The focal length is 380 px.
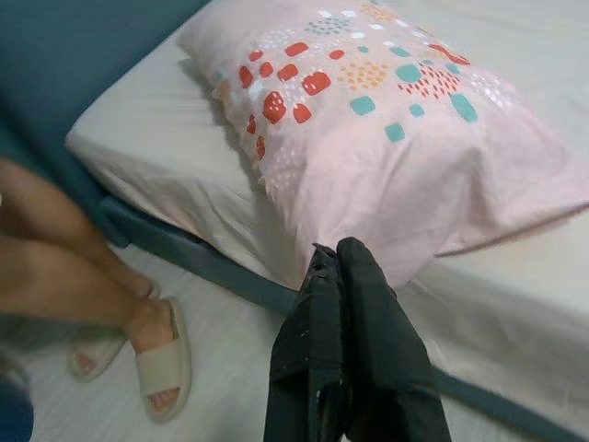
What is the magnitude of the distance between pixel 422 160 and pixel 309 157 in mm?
118

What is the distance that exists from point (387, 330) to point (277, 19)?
1.913 ft

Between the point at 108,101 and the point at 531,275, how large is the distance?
83.4 centimetres

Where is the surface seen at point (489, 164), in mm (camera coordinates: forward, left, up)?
(404, -205, 61)

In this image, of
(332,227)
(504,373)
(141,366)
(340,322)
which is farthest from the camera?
(141,366)

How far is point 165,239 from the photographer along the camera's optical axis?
0.84 metres

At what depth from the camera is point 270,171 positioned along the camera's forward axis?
44.9 centimetres

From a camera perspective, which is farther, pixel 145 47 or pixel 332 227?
pixel 145 47

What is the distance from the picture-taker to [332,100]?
1.393ft

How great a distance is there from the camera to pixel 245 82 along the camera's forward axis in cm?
51.4

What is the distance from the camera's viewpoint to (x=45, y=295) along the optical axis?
0.56 meters

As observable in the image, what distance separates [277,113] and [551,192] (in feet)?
1.07

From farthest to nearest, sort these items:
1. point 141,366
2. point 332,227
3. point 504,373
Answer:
point 141,366, point 504,373, point 332,227

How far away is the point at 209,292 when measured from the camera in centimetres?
94.1

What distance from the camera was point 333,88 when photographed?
43.4 cm

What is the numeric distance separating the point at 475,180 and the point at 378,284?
37.9 centimetres

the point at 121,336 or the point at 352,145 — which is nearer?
the point at 352,145

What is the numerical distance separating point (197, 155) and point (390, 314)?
0.61 m

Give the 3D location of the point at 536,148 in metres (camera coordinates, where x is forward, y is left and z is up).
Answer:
(0.420, -0.266, 0.082)

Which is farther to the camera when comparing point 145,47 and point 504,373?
point 145,47

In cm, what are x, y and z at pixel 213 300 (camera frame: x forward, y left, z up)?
(92.6, 21.1, -19.6)

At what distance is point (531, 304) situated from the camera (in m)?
0.44

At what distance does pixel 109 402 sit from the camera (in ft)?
2.65
